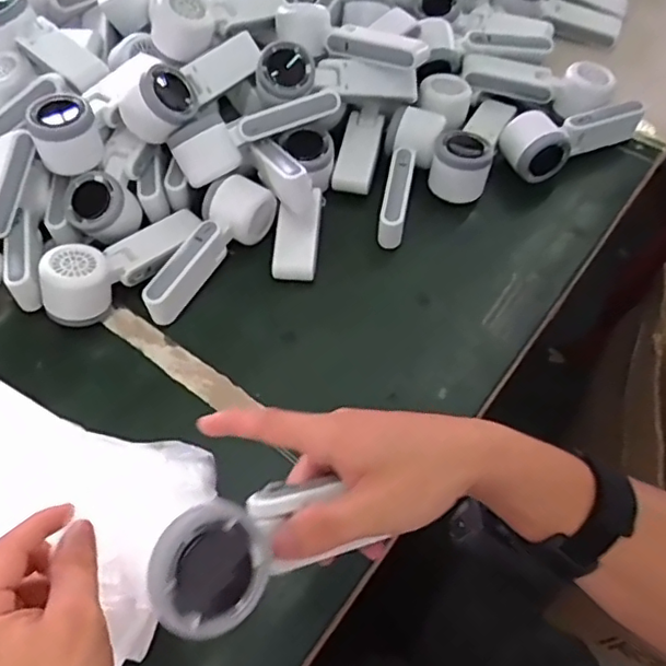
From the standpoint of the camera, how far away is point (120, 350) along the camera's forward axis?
1.840 feet

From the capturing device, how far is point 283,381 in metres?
0.554

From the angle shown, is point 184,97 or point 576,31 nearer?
point 184,97

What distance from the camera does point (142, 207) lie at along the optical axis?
2.029ft

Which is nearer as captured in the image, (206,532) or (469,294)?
(206,532)

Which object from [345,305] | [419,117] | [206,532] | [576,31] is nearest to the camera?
[206,532]

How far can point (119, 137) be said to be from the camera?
1.990 feet

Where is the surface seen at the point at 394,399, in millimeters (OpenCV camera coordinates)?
(54, 58, 553)

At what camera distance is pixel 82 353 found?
559 mm

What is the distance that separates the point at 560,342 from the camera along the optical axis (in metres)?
1.429

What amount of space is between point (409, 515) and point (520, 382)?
4.082ft

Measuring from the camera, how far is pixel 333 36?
64.3 cm

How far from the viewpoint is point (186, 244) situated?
571 mm

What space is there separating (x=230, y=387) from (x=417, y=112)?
354 millimetres

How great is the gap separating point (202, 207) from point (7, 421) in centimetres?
26.7

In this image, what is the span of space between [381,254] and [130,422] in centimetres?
28.6

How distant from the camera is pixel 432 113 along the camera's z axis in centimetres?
66.7

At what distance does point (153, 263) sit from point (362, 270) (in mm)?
200

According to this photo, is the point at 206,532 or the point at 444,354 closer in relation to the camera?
the point at 206,532

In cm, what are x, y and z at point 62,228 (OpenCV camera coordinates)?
(-25.7, -10.0, 59.1)

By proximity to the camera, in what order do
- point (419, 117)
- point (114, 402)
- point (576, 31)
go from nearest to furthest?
1. point (114, 402)
2. point (419, 117)
3. point (576, 31)

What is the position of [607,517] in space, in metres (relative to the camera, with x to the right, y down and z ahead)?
(0.151, 0.101, 0.349)

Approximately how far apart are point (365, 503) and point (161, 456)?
196mm
